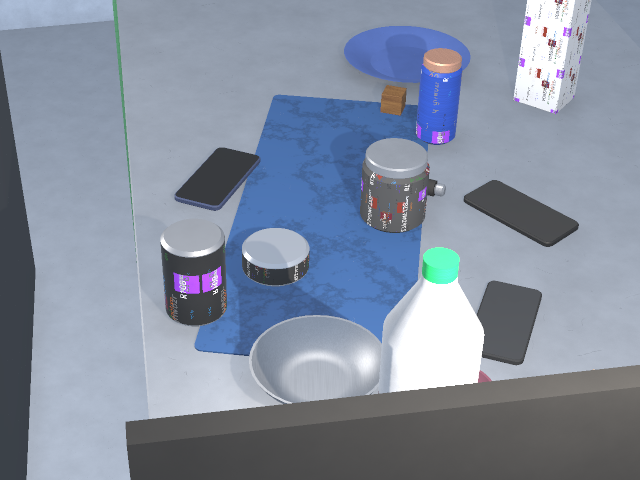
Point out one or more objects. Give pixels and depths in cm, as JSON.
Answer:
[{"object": "plate", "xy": [398, 51], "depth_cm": 191.6}]

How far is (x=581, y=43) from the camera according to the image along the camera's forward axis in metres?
1.737

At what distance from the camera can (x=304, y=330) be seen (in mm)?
1280

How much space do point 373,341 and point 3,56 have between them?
8.971 feet

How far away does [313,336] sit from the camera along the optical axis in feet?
4.200

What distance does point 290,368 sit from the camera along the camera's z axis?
4.118 feet

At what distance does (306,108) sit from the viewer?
1750 millimetres

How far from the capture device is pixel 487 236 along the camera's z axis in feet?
4.865

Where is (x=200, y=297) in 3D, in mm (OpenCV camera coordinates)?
(-139, 67, 1287)

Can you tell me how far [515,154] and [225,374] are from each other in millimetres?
631

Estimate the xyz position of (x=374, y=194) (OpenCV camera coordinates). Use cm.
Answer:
(7.1, -5.9, 145.0)

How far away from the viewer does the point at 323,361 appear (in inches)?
49.84

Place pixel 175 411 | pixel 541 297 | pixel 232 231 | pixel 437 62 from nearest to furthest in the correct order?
pixel 175 411 < pixel 541 297 < pixel 232 231 < pixel 437 62

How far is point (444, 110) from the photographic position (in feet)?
5.340

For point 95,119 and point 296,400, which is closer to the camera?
point 296,400

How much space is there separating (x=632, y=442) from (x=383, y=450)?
6.89 inches

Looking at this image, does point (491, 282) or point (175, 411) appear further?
point (491, 282)

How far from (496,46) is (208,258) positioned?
2.926 feet
